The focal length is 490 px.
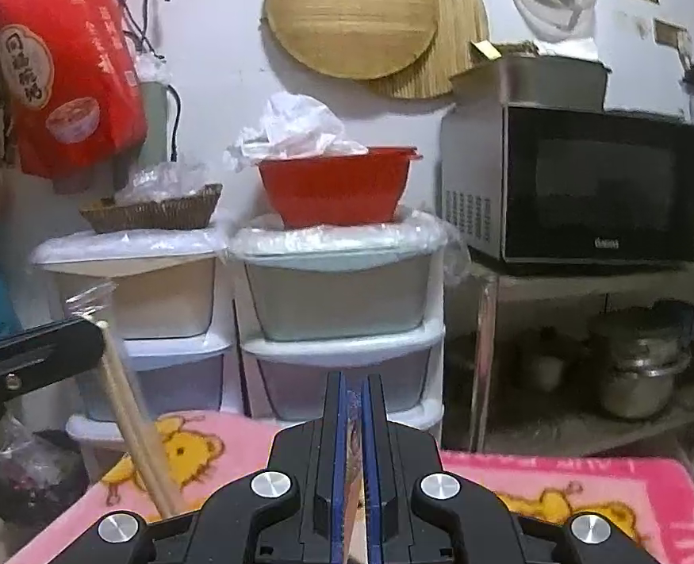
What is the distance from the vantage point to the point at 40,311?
1.028 metres

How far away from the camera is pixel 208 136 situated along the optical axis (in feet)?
3.304

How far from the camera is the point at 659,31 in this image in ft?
3.528

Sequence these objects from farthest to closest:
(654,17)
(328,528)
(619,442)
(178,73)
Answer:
(654,17) → (178,73) → (619,442) → (328,528)

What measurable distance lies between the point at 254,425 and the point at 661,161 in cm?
81.7

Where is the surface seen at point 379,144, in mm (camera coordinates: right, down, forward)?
(72, -306, 1057)

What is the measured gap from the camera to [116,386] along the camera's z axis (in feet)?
0.543

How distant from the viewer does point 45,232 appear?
0.978 meters

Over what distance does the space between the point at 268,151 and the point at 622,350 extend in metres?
0.796

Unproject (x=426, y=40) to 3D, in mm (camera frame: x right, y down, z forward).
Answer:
(174, -533, 972)

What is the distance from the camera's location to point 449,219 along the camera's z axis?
1.020m

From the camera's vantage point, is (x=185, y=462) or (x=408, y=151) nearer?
(x=185, y=462)

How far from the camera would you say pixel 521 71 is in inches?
28.57

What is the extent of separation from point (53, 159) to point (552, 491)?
1016 millimetres

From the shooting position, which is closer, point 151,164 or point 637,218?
point 637,218

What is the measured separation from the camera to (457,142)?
960 millimetres

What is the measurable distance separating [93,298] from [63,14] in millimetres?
802

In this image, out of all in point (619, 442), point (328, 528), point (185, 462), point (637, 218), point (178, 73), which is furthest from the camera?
point (178, 73)

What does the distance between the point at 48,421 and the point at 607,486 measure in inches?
50.43

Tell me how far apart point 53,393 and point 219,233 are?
2.419 ft

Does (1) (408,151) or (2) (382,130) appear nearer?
(1) (408,151)

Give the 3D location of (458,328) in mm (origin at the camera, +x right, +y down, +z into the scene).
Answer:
(271, 113, 1168)

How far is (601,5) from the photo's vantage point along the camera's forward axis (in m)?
1.044
